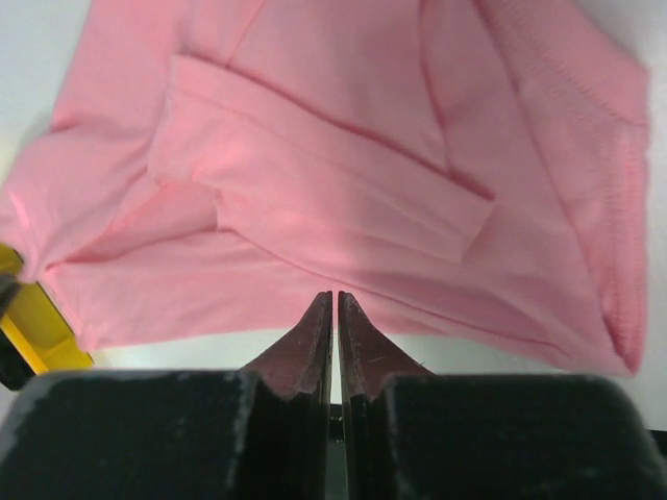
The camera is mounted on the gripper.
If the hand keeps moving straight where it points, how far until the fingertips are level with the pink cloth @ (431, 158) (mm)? Around 58 mm.
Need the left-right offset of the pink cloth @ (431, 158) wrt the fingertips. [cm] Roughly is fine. 4 cm right.
